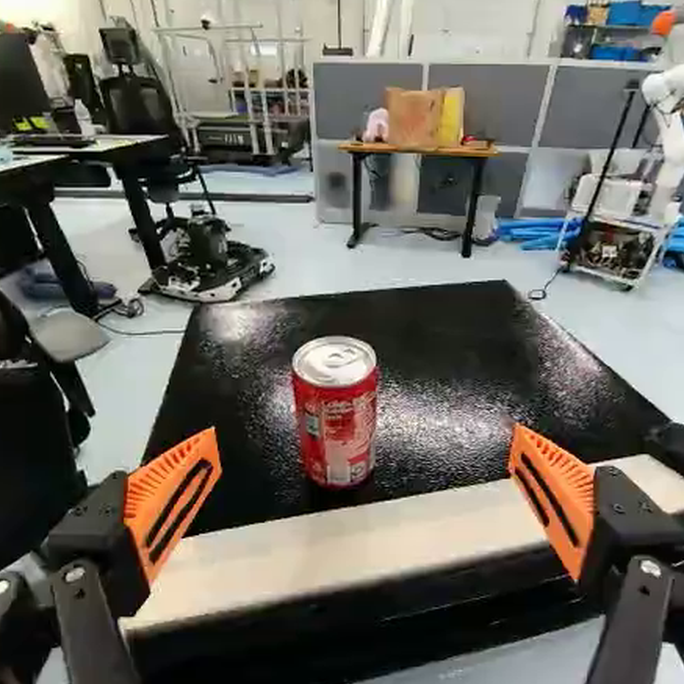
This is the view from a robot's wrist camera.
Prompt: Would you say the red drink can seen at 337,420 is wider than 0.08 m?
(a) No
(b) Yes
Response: (a) No

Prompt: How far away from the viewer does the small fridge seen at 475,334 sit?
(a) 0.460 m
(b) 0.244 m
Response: (a) 0.460 m

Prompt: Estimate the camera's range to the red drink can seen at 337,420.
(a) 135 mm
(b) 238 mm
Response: (b) 238 mm

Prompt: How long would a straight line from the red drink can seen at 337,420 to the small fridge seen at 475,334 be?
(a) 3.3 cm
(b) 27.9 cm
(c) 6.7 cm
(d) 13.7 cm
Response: (b) 27.9 cm

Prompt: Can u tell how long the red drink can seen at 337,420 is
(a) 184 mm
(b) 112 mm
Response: (b) 112 mm

